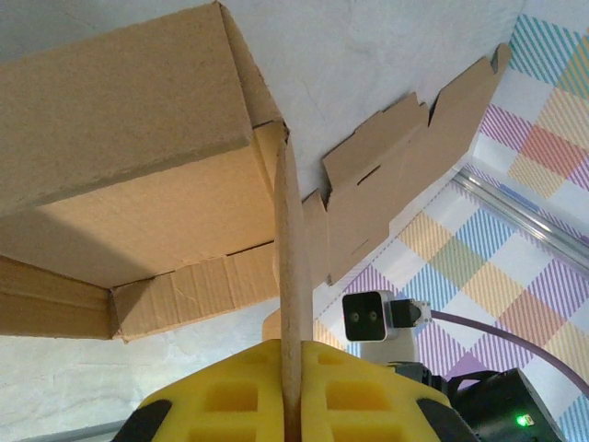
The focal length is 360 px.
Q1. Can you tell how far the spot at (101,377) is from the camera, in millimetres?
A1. 337 millimetres.

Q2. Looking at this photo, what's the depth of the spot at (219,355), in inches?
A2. 20.2 inches.

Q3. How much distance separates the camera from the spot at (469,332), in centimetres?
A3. 73.6 centimetres.

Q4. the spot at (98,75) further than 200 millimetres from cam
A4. No.

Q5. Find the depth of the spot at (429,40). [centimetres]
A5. 34.7 centimetres.

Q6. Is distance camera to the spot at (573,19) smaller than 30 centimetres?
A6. No.

